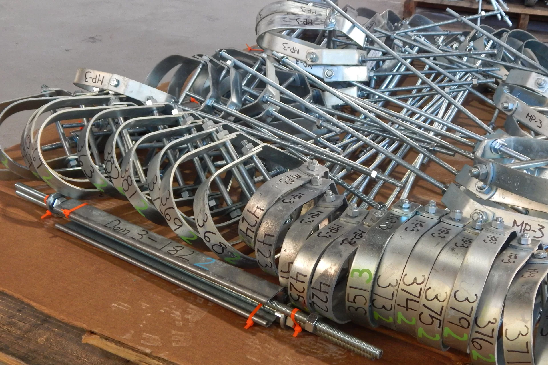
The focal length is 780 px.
Q: Pick the farther one: the shiny metal band at pixel x=372, y=262 or the orange zip tie at pixel x=64, y=211.
A: orange zip tie
